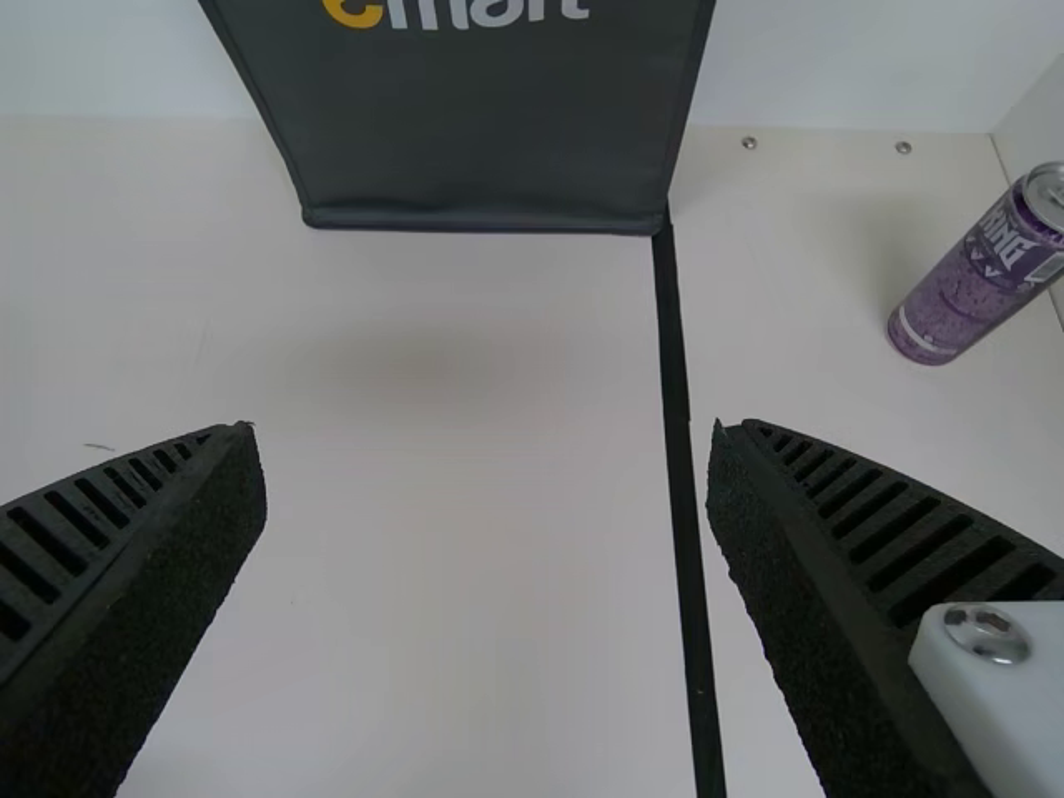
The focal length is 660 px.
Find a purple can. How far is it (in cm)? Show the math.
Position in the image: (981, 275)
Edges: (961, 238), (1028, 302)
Size in pixels = sqrt((1028 - 961)^2 + (302 - 238)^2) = 93 px
True size ≈ 5.8 cm
Distance = focal length * true size / size in pixels = 660 * 5.8 / 93 = 41.2 cm
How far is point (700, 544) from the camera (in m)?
0.435
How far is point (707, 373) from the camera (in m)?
0.489
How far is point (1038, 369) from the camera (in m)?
0.498
